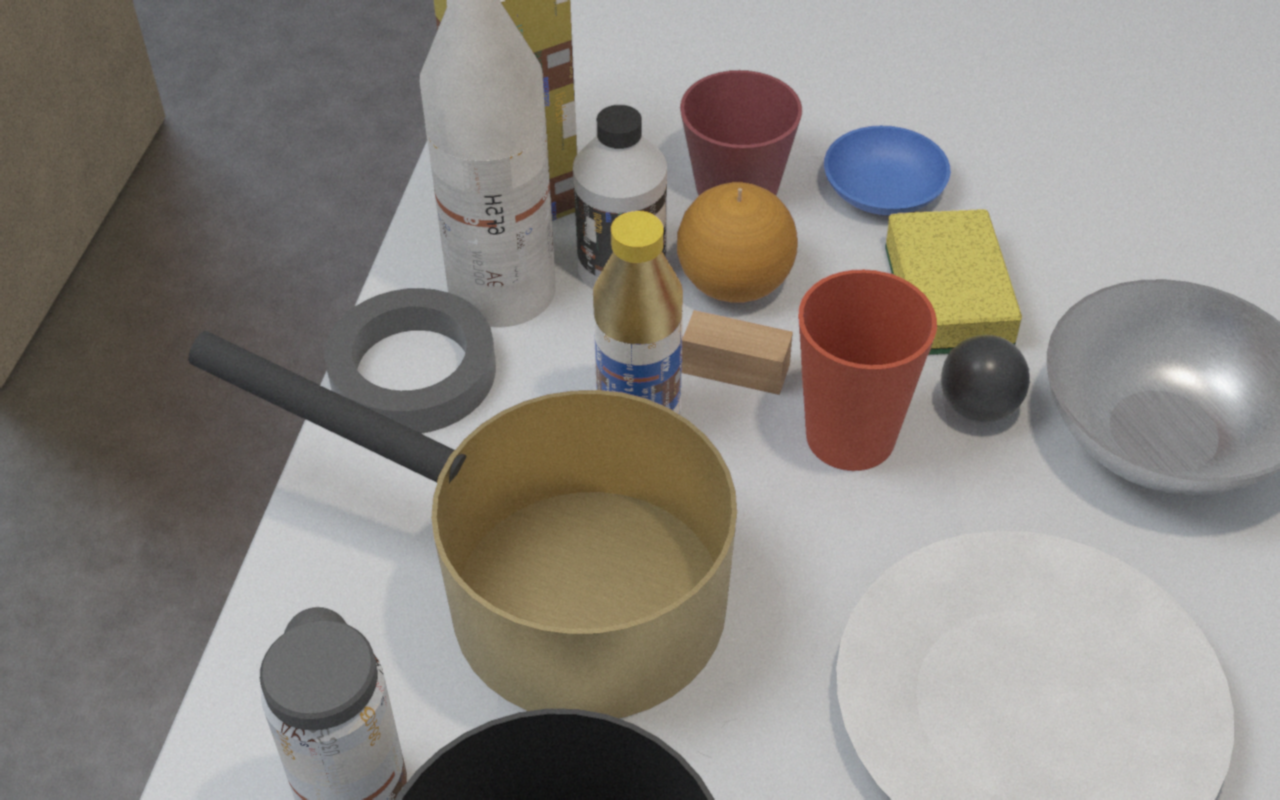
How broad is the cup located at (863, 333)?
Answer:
It's about 7 centimeters across.
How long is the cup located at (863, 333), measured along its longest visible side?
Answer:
I'd guess 13 centimeters.
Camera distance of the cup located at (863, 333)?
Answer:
Looks like 104 centimeters.
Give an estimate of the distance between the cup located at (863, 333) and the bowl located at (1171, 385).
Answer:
Roughly 22 centimeters.
